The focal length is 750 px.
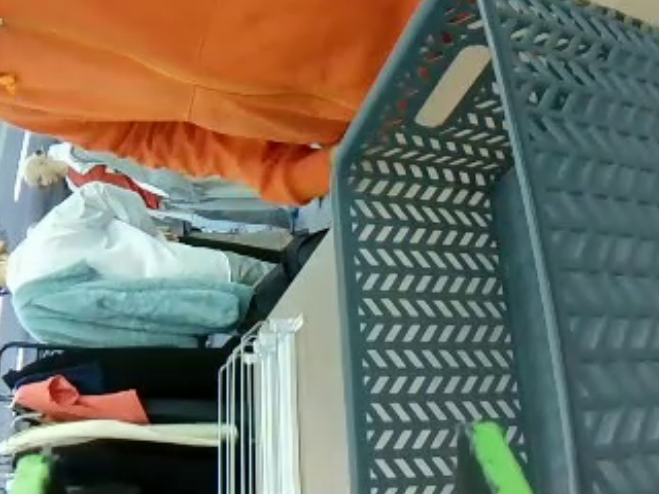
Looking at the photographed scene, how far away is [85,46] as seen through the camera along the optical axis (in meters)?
0.686

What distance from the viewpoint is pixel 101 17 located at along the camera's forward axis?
2.139ft

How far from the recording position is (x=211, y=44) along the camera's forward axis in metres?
0.679

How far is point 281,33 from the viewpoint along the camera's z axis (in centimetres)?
68.2

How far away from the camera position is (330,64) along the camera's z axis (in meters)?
0.708

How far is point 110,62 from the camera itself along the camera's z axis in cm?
69.6

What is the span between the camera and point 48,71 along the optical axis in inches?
27.54
